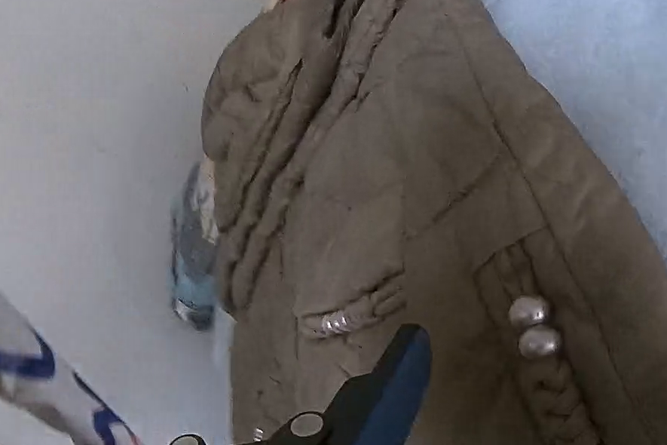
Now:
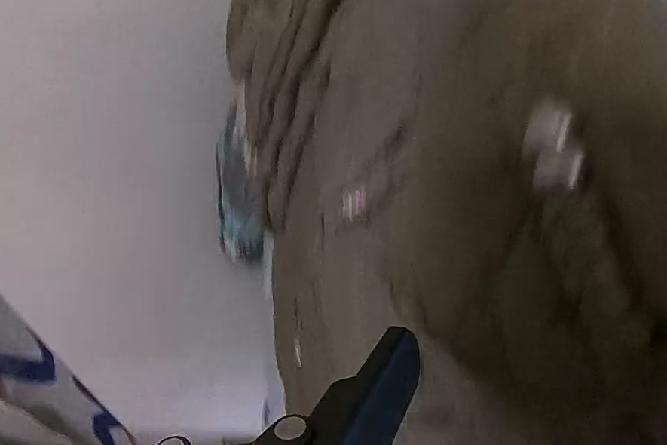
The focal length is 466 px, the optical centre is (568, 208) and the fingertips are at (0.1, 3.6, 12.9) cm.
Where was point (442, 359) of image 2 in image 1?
out of view
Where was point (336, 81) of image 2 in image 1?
[312, 191]
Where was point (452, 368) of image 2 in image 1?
out of view
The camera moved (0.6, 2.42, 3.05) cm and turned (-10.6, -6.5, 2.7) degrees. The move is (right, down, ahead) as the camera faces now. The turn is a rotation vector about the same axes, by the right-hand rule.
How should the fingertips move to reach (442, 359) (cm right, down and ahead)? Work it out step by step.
Same point in image 1: out of view, so can't triangulate
Depth ≈ 15.0 cm
Right of the camera ≈ -4.3 cm
Down from the camera ≈ 5.2 cm
From the fingertips = (right, down, depth) - fingertips = (-4.3, 5.2, 15.0) - (0.1, 3.6, 12.9) = (-4.4, 1.6, 2.1) cm
Would the fingertips close on that exact spot? no
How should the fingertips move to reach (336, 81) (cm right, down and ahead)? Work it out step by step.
Same point in image 1: (312, 191)
Lens distortion: too large to triangulate
Depth ≈ 26.9 cm
Right of the camera ≈ -15.2 cm
Down from the camera ≈ -8.3 cm
From the fingertips = (right, down, depth) - fingertips = (-15.2, -8.3, 26.9) - (0.1, 3.6, 12.9) = (-15.3, -11.9, 14.0) cm
Would the fingertips close on that exact spot? no
